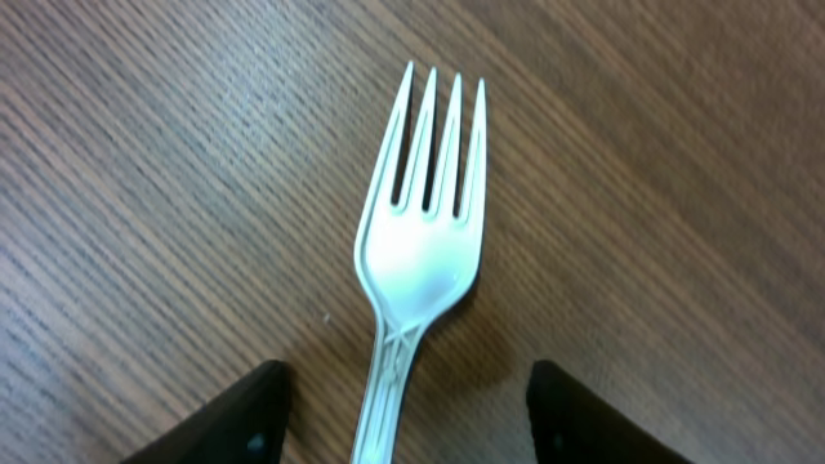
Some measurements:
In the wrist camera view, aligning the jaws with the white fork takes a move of 0.1 in to the right and 1.2 in up.
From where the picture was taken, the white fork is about 3.6 in away.
